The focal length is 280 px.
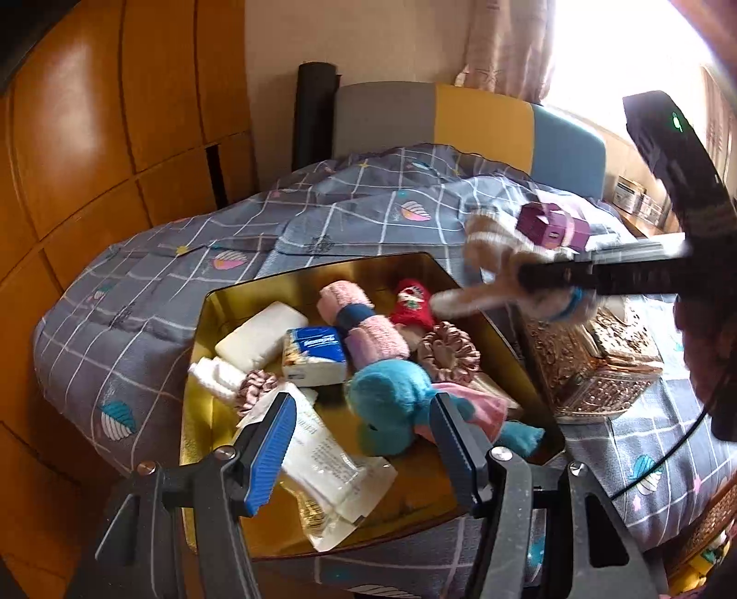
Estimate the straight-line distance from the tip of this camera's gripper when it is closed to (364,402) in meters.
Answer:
0.057

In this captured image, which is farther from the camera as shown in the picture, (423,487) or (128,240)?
(128,240)

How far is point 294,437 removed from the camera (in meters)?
0.174

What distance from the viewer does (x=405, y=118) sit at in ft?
2.707

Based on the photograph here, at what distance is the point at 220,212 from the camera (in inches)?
23.22

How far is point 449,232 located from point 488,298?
1.201 feet

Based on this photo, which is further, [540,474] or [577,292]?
[577,292]

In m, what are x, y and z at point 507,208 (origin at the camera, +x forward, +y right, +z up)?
(0.591, 0.358, 0.278)

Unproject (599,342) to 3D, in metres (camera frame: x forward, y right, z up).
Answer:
(0.162, 0.183, -0.016)

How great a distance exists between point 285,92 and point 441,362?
4.652 feet

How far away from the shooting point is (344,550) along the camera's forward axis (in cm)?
12.0

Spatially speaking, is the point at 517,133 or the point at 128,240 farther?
the point at 517,133

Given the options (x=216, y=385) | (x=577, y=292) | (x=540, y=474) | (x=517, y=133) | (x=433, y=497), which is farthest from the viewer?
(x=517, y=133)

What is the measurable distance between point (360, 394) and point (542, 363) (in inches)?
6.99

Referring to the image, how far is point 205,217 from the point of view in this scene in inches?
23.16

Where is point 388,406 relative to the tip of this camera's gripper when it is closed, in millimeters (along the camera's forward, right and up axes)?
(47, 18, -20)

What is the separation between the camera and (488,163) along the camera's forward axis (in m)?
0.809

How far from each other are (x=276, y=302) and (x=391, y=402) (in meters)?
0.209

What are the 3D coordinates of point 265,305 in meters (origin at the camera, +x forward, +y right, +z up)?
(0.329, -0.116, 0.020)

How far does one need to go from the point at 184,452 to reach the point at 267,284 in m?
0.207

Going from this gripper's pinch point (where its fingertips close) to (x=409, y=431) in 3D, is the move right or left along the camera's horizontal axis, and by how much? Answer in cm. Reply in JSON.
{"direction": "right", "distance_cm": 3.3}

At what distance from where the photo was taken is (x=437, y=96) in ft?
2.498

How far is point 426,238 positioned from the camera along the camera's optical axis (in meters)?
0.471

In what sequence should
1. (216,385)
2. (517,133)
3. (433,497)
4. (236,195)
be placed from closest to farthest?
(433,497), (216,385), (517,133), (236,195)

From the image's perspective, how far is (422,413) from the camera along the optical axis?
180 mm

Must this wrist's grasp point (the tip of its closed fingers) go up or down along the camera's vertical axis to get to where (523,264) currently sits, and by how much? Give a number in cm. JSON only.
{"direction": "up", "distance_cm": 7.1}

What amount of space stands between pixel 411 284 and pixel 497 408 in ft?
0.597
